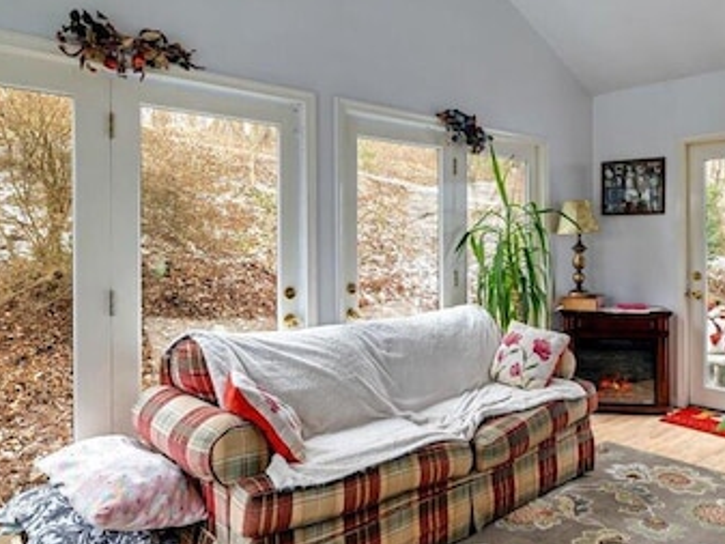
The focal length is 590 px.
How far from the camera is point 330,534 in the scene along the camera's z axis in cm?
206

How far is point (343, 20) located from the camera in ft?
10.4

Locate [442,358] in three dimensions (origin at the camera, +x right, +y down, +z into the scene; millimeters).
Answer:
(424, 432, 2998)

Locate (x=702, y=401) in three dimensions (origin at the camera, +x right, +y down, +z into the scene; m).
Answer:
(2.52, 0.95, 4.05)

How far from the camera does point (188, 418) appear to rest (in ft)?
7.21

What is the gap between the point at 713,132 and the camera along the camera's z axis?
12.4ft

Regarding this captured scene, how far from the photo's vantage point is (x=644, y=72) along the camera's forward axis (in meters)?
4.03

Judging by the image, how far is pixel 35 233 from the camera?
2519 millimetres

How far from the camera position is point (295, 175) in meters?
3.11

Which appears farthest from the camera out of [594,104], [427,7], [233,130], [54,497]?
[594,104]

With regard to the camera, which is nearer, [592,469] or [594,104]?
[592,469]

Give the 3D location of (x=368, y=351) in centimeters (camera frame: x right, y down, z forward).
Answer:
(5, 36, 280)

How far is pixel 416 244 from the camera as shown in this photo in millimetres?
3612

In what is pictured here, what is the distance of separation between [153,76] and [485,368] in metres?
2.11

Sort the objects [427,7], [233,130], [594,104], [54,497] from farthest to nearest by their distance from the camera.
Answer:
1. [594,104]
2. [427,7]
3. [233,130]
4. [54,497]

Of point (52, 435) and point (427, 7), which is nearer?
point (52, 435)

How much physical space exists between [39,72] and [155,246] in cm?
79

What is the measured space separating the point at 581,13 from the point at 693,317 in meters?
2.32

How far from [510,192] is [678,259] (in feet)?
4.39

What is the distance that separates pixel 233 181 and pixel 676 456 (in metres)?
2.83

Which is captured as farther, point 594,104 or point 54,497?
point 594,104

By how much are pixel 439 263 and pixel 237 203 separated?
4.45 feet

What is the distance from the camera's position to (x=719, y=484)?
2.75 m
